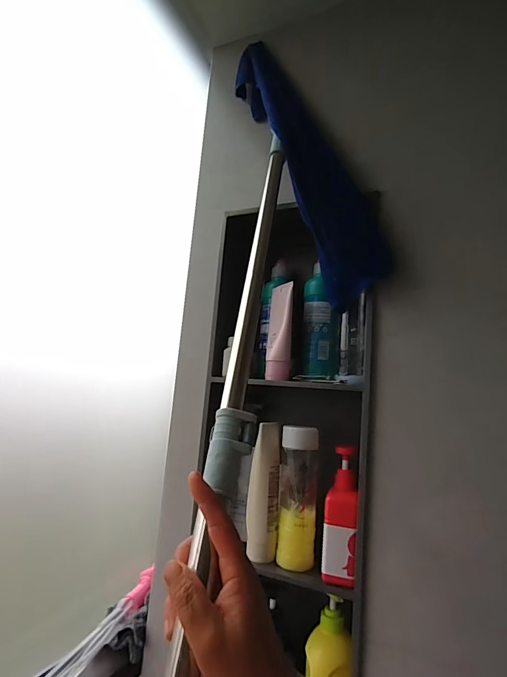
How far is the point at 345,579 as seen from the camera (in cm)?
53.6

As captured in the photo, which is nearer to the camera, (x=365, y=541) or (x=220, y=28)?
(x=365, y=541)

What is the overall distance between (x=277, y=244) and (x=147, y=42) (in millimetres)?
575

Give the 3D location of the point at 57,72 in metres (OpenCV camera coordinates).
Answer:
(-0.397, -0.537, 0.790)

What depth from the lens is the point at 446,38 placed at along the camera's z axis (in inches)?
27.05

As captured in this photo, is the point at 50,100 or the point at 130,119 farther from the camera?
the point at 130,119

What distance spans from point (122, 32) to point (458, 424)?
3.414 feet

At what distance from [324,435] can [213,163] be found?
1.908 feet

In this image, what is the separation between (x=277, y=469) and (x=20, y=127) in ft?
2.633

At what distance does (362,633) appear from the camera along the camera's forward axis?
1.695 feet

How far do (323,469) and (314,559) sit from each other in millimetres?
208

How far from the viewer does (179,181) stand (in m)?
0.960

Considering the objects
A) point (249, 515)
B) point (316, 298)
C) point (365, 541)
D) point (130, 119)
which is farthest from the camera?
point (130, 119)

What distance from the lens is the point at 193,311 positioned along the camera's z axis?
28.22 inches

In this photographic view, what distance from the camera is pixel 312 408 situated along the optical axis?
79.7cm

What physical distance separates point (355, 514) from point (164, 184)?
827 mm

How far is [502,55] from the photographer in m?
0.637

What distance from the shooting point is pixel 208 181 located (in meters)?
0.760

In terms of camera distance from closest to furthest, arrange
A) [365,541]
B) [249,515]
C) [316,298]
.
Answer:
[365,541] < [249,515] < [316,298]

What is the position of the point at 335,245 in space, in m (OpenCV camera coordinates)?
(0.120, -0.136, 0.569)

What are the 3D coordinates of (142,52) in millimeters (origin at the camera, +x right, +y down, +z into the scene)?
(-250, -644, 879)

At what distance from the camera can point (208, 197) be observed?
2.460 feet

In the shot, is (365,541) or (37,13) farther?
(37,13)
